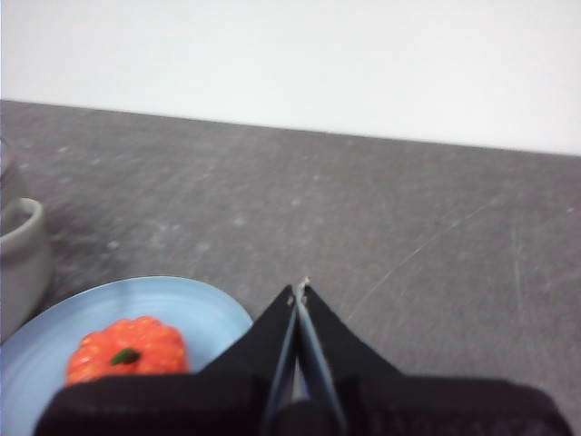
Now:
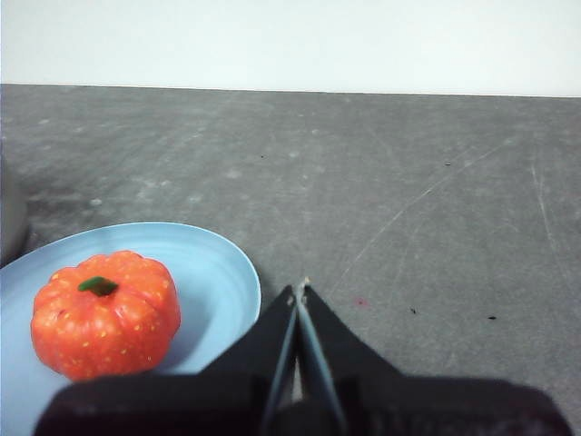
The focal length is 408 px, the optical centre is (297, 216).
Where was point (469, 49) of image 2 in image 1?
[466, 103]
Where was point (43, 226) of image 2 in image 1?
[65, 269]
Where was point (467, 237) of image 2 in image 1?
[447, 304]
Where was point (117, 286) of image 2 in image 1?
[140, 355]
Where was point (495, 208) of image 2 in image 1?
[474, 274]
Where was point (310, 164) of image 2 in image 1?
[310, 215]
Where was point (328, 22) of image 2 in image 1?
[335, 69]
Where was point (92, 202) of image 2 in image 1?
[109, 245]
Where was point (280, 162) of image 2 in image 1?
[282, 210]
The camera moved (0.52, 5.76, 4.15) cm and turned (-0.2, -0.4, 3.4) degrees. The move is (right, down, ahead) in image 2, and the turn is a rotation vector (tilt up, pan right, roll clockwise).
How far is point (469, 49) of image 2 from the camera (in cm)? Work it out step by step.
In image 1: (466, 103)
Lens distortion: small
With the camera's turn undone = (466, 103) rotated by (0.2, 0.4, -3.4) degrees = (462, 91)
Disparity in y = 91 − 49 = 42 px
Pixels from centre = 91 − 216 = -125 px
Depth = (focal length × move down − pixels from centre × move ahead) ÷ disparity = (408 × 5.76 − (-125) × 4.15) ÷ 42 = (2350.08 − (-518.75)) ÷ 42 = 2868.83 ÷ 42 = 68.3 cm
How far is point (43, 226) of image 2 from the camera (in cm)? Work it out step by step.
In image 1: (65, 269)
Lens distortion: small
With the camera's turn undone = (65, 269) rotated by (0.2, 0.4, -3.4) degrees = (72, 281)
Disparity in y = 281 − 226 = 55 px
Pixels from centre = 281 − 216 = 65 px
Depth = (focal length × move down − pixels from centre × move ahead) ÷ disparity = (408 × 5.76 − 65 × 4.15) ÷ 55 = (2350.08 − 269.75) ÷ 55 = 2080.33 ÷ 55 = 37.8 cm
